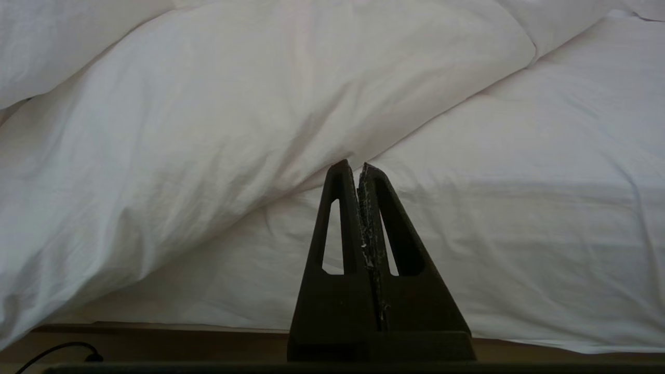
Prompt: Taking depth into account, what's the distance between pixel (438, 146) and the bed seen at (520, 234)?
Response: 0.120 meters

Prompt: What's the camera's distance to pixel (506, 79)?
Response: 0.453 meters

Prompt: Using depth, how far is pixel (37, 45) from pixel (473, 210)?
Response: 0.423 meters

